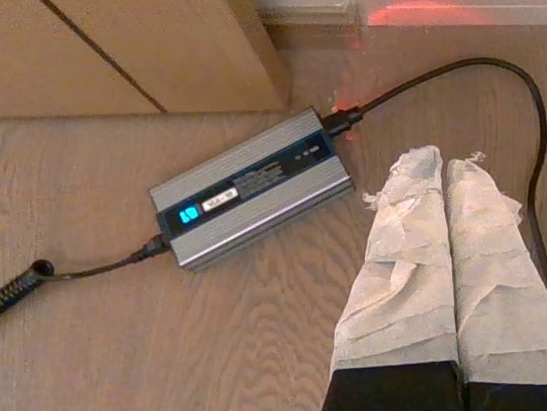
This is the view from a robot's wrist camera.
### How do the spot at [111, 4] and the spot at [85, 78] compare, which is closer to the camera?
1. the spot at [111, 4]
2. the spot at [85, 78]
1

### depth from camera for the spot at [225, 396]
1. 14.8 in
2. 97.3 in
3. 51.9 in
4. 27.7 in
4

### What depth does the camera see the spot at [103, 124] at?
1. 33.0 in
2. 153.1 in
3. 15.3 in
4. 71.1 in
1

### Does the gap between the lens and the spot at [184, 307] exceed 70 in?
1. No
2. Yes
1

